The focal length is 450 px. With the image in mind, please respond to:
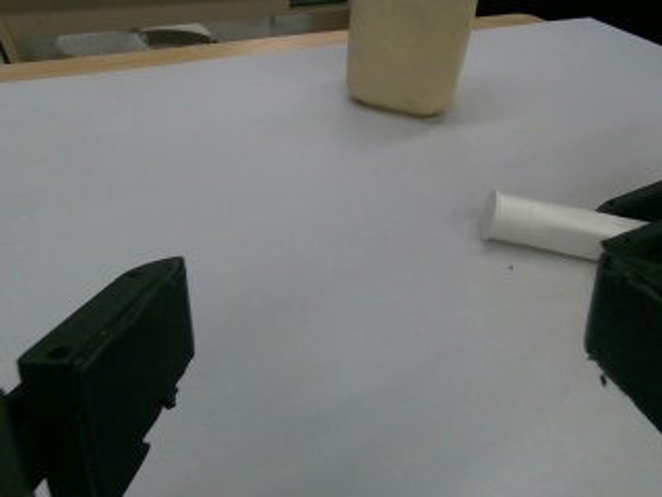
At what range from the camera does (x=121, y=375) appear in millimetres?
69

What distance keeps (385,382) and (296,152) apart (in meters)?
0.17

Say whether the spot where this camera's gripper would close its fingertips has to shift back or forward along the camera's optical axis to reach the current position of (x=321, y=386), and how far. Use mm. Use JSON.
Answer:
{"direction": "forward", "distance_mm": 62}

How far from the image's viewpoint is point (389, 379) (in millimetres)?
179

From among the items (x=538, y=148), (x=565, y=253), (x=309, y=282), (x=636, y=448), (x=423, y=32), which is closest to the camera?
(x=636, y=448)

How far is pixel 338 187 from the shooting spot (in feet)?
0.89

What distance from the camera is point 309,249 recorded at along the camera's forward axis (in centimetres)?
23.1

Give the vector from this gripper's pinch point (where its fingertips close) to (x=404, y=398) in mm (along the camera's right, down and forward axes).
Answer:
(17, 51, 60)

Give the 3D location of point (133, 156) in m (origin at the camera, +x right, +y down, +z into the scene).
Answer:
(-0.124, -0.058, 0.283)

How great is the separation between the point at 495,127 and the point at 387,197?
5.26 inches

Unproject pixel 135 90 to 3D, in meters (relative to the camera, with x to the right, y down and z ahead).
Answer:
(-0.151, -0.122, 0.349)

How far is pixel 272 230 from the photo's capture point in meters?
0.24

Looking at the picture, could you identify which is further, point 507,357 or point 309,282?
point 309,282

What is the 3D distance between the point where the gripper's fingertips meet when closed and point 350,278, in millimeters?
105

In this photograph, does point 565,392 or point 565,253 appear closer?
point 565,392

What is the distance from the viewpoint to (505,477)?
0.503 feet

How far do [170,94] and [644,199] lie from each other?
12.78 inches

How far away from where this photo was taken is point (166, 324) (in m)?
0.08

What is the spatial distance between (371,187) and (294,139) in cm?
7.2

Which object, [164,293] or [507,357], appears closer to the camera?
[164,293]

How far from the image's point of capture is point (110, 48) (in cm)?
163.0

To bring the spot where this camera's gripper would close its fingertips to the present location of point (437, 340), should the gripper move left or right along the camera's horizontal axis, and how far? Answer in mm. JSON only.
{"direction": "right", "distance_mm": 34}

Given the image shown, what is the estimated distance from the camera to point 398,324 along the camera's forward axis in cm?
19.9

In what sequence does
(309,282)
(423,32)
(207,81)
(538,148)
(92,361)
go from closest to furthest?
(92,361) < (309,282) < (423,32) < (538,148) < (207,81)

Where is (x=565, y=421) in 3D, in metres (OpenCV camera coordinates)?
(0.090, 0.066, 0.169)

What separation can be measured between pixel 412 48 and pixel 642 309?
0.27 m

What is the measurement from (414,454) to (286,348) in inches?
2.53
